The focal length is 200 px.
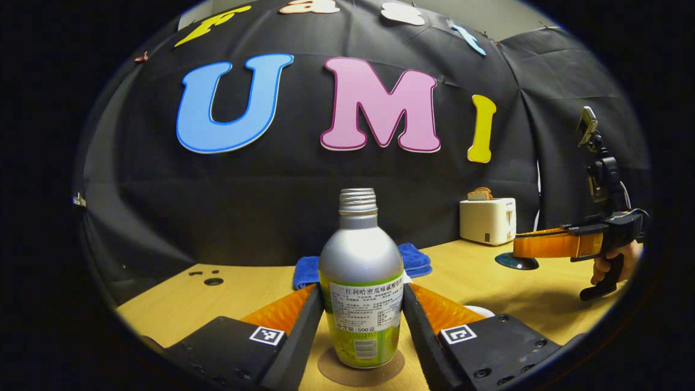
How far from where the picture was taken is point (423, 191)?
0.57 metres

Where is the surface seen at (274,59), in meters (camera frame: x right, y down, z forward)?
(-0.229, -0.458, 0.411)

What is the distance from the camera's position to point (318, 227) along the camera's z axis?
19.86 inches

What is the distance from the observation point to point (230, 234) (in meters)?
0.46

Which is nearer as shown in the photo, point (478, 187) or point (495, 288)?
point (495, 288)

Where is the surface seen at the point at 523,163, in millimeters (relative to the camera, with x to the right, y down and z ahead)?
(819, -175, 614)

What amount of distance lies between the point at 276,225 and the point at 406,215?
0.38 meters

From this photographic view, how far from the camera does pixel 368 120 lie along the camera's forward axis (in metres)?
0.49

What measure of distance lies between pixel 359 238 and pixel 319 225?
0.40 meters

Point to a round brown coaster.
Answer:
(332, 370)

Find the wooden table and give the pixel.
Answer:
(186, 302)

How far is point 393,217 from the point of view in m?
0.56

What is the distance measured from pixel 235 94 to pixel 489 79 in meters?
0.89

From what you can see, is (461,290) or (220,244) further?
(220,244)

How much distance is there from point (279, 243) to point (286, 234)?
3.6cm

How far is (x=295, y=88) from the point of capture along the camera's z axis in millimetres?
445

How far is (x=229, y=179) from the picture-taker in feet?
1.44

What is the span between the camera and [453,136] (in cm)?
56.1

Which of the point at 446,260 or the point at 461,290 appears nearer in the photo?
the point at 461,290
